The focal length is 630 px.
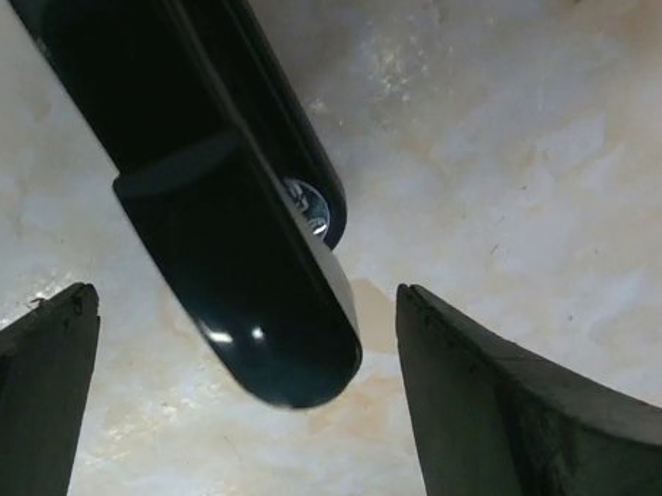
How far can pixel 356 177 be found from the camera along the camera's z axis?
0.171m

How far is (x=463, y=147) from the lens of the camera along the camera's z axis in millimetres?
170

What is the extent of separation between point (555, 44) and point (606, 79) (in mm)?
18

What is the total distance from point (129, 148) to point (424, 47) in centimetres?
8.0

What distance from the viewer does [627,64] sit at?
0.161 m

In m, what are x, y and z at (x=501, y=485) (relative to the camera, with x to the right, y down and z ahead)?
(0.024, 0.034, 0.094)

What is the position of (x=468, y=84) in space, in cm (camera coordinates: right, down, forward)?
(3.3, -4.0, 15.8)

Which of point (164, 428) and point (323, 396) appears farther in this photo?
point (164, 428)

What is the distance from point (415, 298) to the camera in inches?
5.49

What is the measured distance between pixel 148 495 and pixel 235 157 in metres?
0.209

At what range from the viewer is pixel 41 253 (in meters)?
0.173

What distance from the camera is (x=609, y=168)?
180 mm

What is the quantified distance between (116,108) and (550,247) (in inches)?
5.58

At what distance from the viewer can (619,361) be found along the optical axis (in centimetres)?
23.6

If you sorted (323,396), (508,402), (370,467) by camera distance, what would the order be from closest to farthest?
(508,402)
(323,396)
(370,467)

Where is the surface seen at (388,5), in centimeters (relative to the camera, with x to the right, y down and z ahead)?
(1.3, -5.5, 14.2)

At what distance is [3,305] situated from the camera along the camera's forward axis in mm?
184

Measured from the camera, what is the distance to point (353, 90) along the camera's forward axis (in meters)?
0.155

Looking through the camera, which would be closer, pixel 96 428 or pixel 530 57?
pixel 530 57

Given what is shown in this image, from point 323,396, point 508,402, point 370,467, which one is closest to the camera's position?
point 508,402

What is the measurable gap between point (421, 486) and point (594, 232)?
0.140m

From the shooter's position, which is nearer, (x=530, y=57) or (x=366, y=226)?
(x=530, y=57)

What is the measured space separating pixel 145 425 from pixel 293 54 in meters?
0.153
